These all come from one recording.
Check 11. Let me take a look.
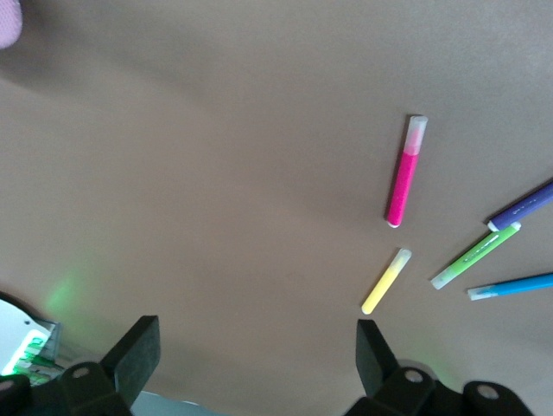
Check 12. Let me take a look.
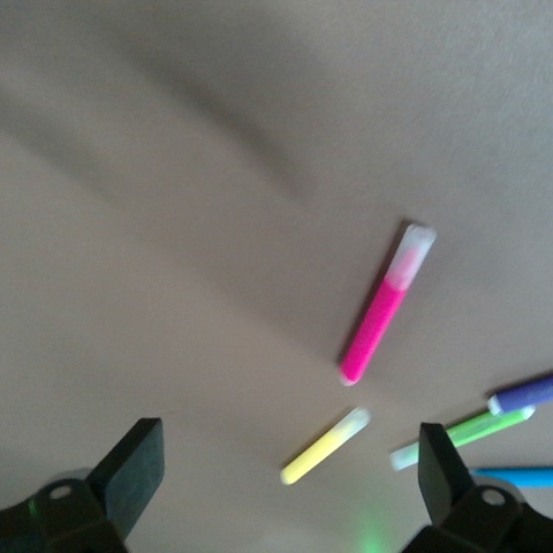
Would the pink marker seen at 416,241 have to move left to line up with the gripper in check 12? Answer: yes
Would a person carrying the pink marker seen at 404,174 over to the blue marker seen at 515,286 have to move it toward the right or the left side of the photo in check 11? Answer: right
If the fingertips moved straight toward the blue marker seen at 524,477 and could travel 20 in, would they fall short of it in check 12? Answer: no
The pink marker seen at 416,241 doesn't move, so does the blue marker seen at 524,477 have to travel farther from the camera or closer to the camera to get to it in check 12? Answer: closer
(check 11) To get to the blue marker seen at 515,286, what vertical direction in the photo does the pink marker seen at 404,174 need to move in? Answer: down
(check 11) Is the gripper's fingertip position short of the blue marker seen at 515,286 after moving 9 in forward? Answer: yes
